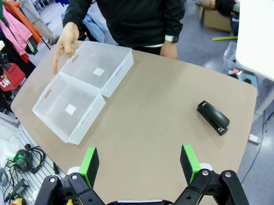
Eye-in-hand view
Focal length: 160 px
The depth of the spot at x=81, y=153 is 52 centimetres.
Measured in 3D, the distance from the stapler at x=212, y=116 to the spot at x=33, y=71 is 105 centimetres.
Measured from the camera, the farther of the spot at x=30, y=190 and the stapler at x=212, y=116 is the spot at x=30, y=190.
In this image, the depth of the spot at x=172, y=18 is roughly 55 centimetres.
The nearer to the camera, of the spot at x=149, y=59 and the spot at x=33, y=71, is the spot at x=149, y=59.
